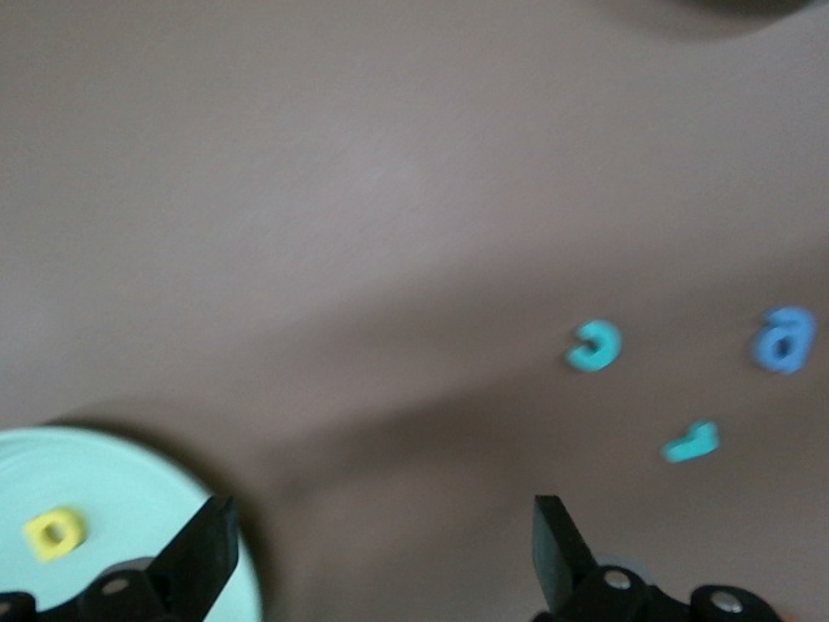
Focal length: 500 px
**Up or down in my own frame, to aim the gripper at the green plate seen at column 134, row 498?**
down

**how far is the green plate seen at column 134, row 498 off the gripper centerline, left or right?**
14.1 centimeters to the left

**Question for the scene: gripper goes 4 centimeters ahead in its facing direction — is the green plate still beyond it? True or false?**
true

